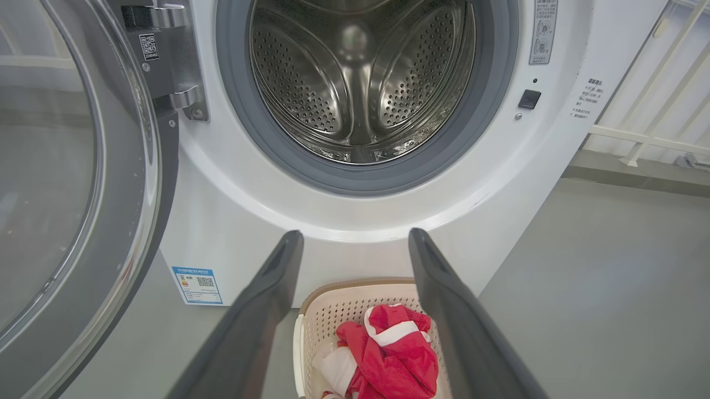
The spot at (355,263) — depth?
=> about 17.9 inches
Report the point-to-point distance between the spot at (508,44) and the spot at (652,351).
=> about 29.5 inches
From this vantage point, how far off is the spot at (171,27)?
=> about 9.5 inches
